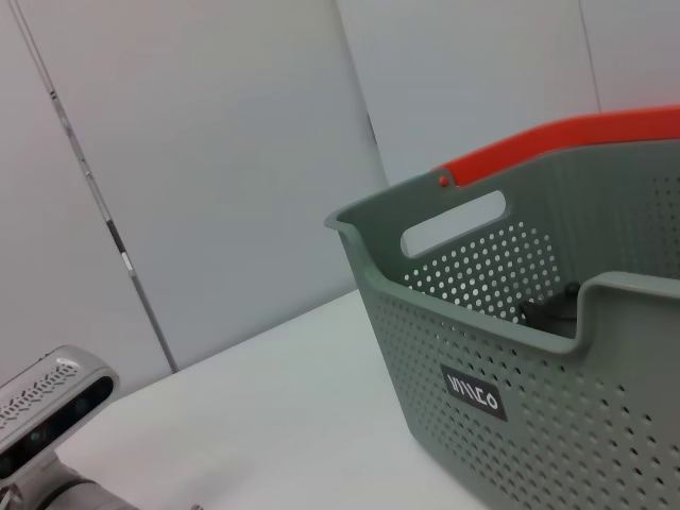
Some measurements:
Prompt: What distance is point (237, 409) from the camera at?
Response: 68.4 cm

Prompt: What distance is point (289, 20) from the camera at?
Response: 84.0 cm

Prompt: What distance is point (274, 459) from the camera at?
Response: 57.1 cm

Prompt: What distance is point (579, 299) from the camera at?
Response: 25.2 cm

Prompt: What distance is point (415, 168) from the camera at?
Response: 85.0 cm

